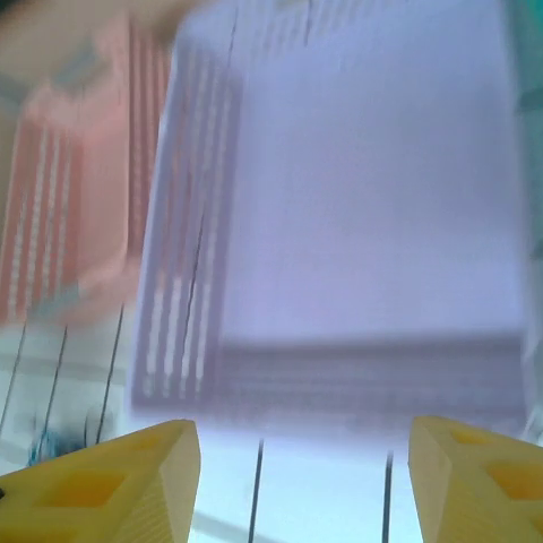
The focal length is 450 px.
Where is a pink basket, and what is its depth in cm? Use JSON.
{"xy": [84, 157], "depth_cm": 58.7}
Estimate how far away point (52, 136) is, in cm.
56.5
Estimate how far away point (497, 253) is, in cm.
26.7
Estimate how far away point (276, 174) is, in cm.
38.6
